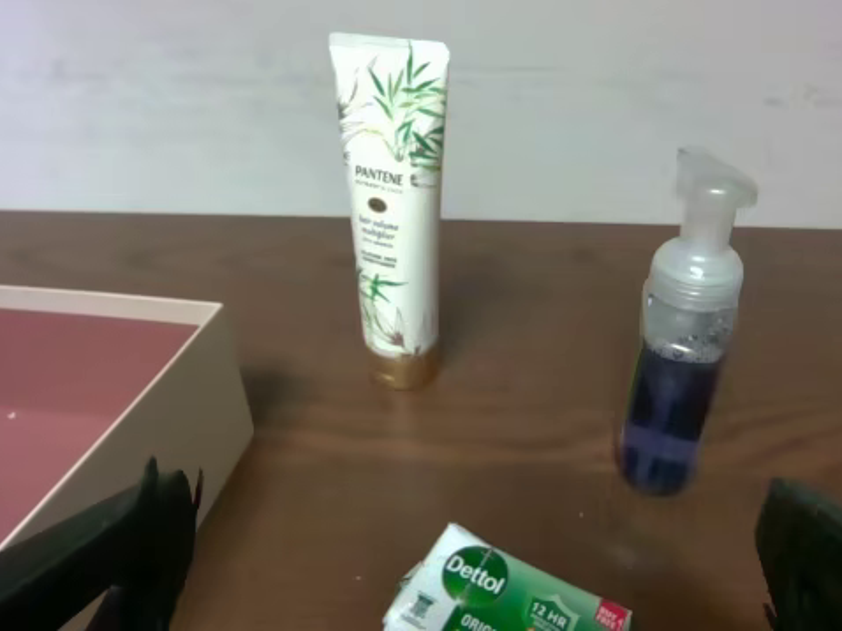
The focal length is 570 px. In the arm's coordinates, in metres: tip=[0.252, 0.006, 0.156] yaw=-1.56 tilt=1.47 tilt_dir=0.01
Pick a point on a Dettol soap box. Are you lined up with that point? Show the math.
Dettol soap box: pixel (506, 593)
Spot straight below the gripper: below the picture
Gap right in the picture ≈ 0.009 m
Gap up in the picture ≈ 0.074 m
Picture right, in the arm's axes = (cos(yaw), sin(yaw)) = (cos(-1.56), sin(-1.56)) = (0.011, -1.000)
Picture up, in the arm's axes = (-sin(yaw), cos(yaw)) = (1.000, 0.011)
Move = gap right · picture right + gap up · picture up = 0.009 · (0.011, -1.000) + 0.074 · (1.000, 0.011) = (0.074, -0.008) m
Target = tip + move = (0.252, 0.006) + (0.074, -0.008) = (0.326, -0.002) m
Length of the move = √(0.074² + (-0.008)²) = 0.074 m
Lined up (within 0.02 m)? 0.074 ≥ 0.02, so no
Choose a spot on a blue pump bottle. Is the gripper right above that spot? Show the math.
Blue pump bottle: pixel (682, 341)
Spot straight below the gripper: below the picture
Gap right in the picture ≈ 0.093 m
Gap up in the picture ≈ 0.151 m
Picture right, in the arm's axes = (cos(yaw), sin(yaw)) = (cos(-1.56), sin(-1.56)) = (0.011, -1.000)
Picture up, in the arm's axes = (-sin(yaw), cos(yaw)) = (1.000, 0.011)
Move = gap right · picture right + gap up · picture up = 0.093 · (0.011, -1.000) + 0.151 · (1.000, 0.011) = (0.152, -0.091) m
Target = tip + move = (0.252, 0.006) + (0.152, -0.091) = (0.404, -0.085) m
Length of the move = √(0.152² + (-0.091)²) = 0.177 m
Lined up (within 0.02 m)? 0.177 ≥ 0.02, so no
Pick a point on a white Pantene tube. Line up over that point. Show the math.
White Pantene tube: pixel (391, 207)
Spot straight below the gripper: below the picture
Gap right in the picture ≈ -0.046 m
Gap up in the picture ≈ 0.238 m
Picture right, in the arm's axes = (cos(yaw), sin(yaw)) = (cos(-1.56), sin(-1.56)) = (0.011, -1.000)
Picture up, in the arm's axes = (-sin(yaw), cos(yaw)) = (1.000, 0.011)
Move = gap right · picture right + gap up · picture up = -0.046 · (0.011, -1.000) + 0.238 · (1.000, 0.011) = (0.237, 0.049) m
Target = tip + move = (0.252, 0.006) + (0.237, 0.049) = (0.489, 0.055) m
Length of the move = √(0.237² + 0.049²) = 0.242 m
Lined up before the move (within 0.02 m)? 0.242 ≥ 0.02, so no
